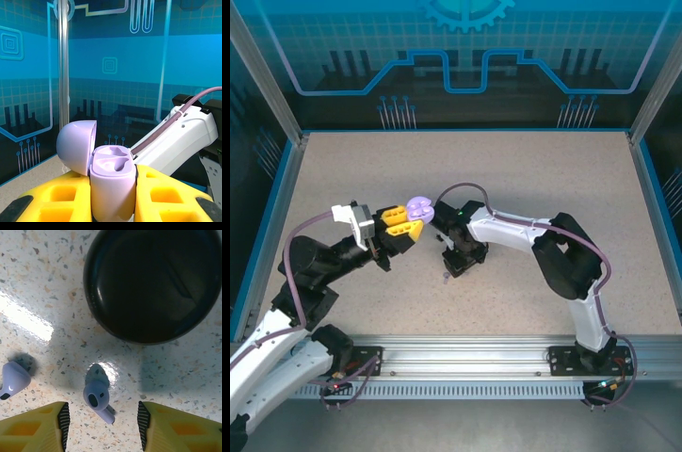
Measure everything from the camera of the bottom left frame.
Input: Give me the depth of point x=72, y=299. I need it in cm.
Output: 8.2 centimetres
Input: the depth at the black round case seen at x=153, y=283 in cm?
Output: 6.1 centimetres
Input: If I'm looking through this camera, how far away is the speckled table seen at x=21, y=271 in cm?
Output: 7.7 centimetres
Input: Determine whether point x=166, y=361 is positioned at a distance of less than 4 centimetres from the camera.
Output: No
